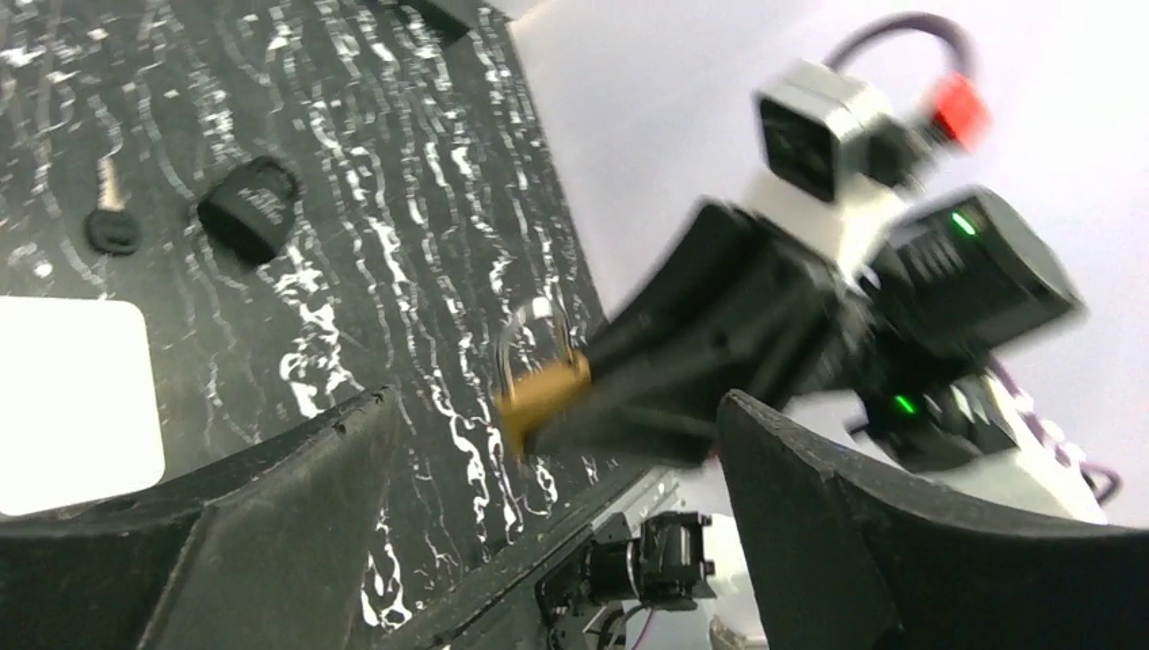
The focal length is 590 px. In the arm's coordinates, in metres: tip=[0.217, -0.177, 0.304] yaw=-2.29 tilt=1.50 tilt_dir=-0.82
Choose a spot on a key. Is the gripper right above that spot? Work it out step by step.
Key: pixel (113, 233)
Spot straight below the gripper: (70, 543)
Offset right in the image ≈ -0.047 m, ignoring height (the point only appears right of the landing spot because of the viewpoint)
Offset up in the image ≈ 0.169 m
Image right, in the arm's axes = (cos(yaw), sin(yaw)) = (cos(-2.29), sin(-2.29)) = (-0.659, -0.752)
Image up, in the arm's axes = (-sin(yaw), cos(yaw)) = (0.752, -0.659)
Move = offset right × image right + offset up × image up = -0.047 × (-0.659, -0.752) + 0.169 × (0.752, -0.659) = (0.158, -0.076) m
Goal = tip + move = (0.217, -0.177) + (0.158, -0.076) = (0.375, -0.253) m
Length of the move = √(0.158² + (-0.076)²) = 0.175 m
Lined up (within 0.02 m)? 0.175 ≥ 0.02, so no
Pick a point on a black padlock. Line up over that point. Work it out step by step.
Black padlock: pixel (245, 210)
Spot straight below the gripper: (70, 543)
Offset right in the image ≈ 0.008 m
Offset up in the image ≈ 0.217 m
Image right, in the arm's axes = (cos(yaw), sin(yaw)) = (cos(-2.29), sin(-2.29)) = (-0.659, -0.752)
Image up, in the arm's axes = (-sin(yaw), cos(yaw)) = (0.752, -0.659)
Move = offset right × image right + offset up × image up = 0.008 × (-0.659, -0.752) + 0.217 × (0.752, -0.659) = (0.158, -0.149) m
Goal = tip + move = (0.217, -0.177) + (0.158, -0.149) = (0.375, -0.326) m
Length of the move = √(0.158² + (-0.149)²) = 0.217 m
Lined up before moving (within 0.02 m)? 0.217 ≥ 0.02, so no
